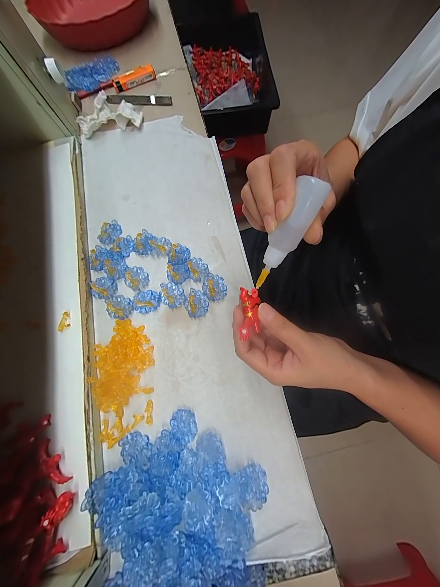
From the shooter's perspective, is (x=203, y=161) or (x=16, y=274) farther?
(x=203, y=161)

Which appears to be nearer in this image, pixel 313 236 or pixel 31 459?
pixel 313 236

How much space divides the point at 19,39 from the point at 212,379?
1.653 ft

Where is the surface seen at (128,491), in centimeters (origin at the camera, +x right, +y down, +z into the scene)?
(-8.9, 19.3, 19.4)

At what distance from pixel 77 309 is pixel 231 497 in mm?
269

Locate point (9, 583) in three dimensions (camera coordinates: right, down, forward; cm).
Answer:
(-17.5, 24.2, 16.8)

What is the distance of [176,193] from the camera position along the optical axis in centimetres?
31.5

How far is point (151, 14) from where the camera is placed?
41.0cm

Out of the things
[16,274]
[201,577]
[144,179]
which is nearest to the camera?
[201,577]

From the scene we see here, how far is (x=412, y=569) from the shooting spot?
65.4 centimetres

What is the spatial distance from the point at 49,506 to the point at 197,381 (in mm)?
176

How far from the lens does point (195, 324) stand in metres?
0.255

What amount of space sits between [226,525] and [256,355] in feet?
0.565

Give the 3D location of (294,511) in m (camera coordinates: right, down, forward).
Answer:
(0.075, 0.219, 0.198)

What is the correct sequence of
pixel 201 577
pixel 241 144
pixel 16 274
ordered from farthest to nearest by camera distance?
1. pixel 241 144
2. pixel 16 274
3. pixel 201 577

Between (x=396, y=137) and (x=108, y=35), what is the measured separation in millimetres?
581

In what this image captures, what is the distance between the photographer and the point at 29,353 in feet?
0.791

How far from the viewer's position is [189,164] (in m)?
0.326

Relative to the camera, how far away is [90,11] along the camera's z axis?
0.459 meters

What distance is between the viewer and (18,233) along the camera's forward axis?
0.291 meters

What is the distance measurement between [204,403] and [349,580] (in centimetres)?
105.0

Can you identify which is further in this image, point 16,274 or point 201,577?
point 16,274

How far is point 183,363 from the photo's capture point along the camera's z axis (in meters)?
0.244
